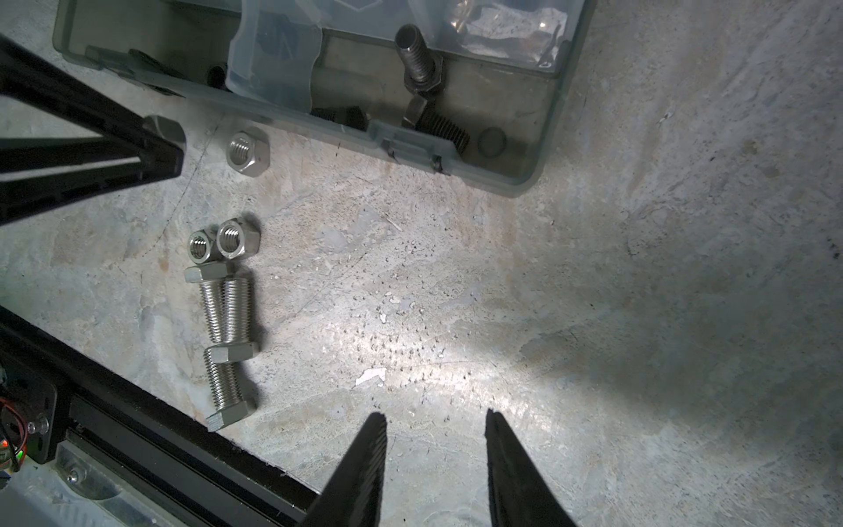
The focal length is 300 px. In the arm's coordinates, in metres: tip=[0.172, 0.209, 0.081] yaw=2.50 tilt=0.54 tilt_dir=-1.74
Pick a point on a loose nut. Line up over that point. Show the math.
Loose nut: pixel (247, 152)
Spot straight below the gripper: (465, 355)
Offset right in the image ≈ -0.142 m
Offset up in the image ≈ 0.118 m
Image right, in the arm's axes = (cos(yaw), sin(yaw)) = (cos(2.50), sin(2.50)) = (-0.801, 0.598)
Image up, in the arm's axes = (-sin(yaw), cos(yaw)) = (-0.598, -0.801)
Move = offset right · image right + offset up · image up = -0.142 · (-0.801, 0.598) + 0.118 · (-0.598, -0.801) = (0.043, -0.179) m
Goal = tip + move = (0.172, 0.209) + (0.043, -0.179) = (0.215, 0.030) m
Length of the move = √(0.043² + (-0.179)²) = 0.184 m
Lined up to begin with (within 0.02 m)? 0.184 ≥ 0.02, so no
